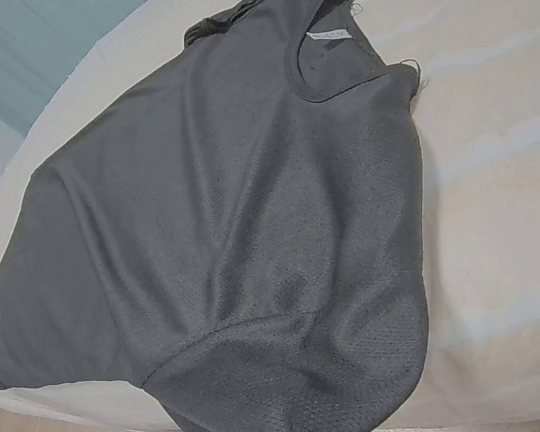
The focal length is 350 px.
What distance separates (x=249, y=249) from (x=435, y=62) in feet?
0.55

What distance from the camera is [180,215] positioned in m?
0.23

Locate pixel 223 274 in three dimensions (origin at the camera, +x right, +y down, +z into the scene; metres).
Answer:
(-0.024, 0.030, 0.177)

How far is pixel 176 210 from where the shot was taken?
0.24 meters

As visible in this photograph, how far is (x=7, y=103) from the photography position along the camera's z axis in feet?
7.14

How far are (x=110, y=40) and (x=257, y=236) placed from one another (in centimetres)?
134.7

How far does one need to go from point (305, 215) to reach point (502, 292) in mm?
96

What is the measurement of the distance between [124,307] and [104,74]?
0.78m

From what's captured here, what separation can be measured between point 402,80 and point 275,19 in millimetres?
175

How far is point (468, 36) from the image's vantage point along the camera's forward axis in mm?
203

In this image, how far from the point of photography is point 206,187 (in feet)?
0.76

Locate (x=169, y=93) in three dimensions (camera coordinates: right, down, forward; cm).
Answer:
(-10.1, -12.5, 34.5)

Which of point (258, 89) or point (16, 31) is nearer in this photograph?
point (258, 89)

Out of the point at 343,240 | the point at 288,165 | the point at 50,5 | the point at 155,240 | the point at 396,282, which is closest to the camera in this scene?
the point at 396,282

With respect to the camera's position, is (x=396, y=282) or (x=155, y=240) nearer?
(x=396, y=282)

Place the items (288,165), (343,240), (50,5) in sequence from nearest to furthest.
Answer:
1. (343,240)
2. (288,165)
3. (50,5)

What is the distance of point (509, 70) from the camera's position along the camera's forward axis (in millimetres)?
169

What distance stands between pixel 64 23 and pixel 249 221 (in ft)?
7.34

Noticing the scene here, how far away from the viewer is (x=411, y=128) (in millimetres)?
172

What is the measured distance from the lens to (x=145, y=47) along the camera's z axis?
2.263 ft

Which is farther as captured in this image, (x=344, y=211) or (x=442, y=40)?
(x=442, y=40)

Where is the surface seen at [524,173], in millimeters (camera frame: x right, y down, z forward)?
(110, -23, 132)

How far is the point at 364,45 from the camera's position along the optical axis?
0.784 ft
